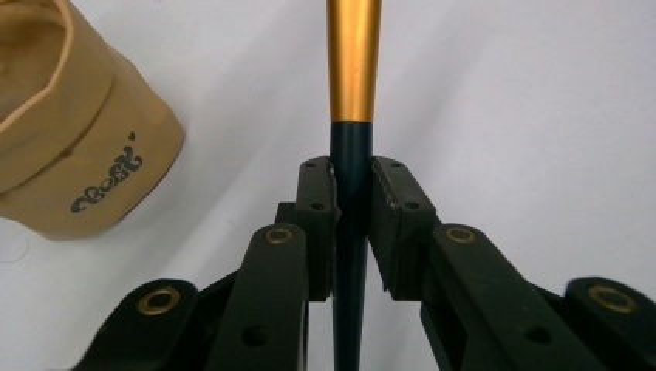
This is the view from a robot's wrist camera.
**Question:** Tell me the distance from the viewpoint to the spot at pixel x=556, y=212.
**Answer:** About 6.1 inches.

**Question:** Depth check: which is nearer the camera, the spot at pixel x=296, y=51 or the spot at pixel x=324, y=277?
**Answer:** The spot at pixel x=324, y=277.

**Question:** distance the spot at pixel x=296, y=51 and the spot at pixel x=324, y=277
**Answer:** About 5.5 inches.

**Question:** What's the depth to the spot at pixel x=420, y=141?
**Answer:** About 6.5 inches.

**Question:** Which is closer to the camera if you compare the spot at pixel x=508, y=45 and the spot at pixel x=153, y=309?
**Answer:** The spot at pixel x=153, y=309.

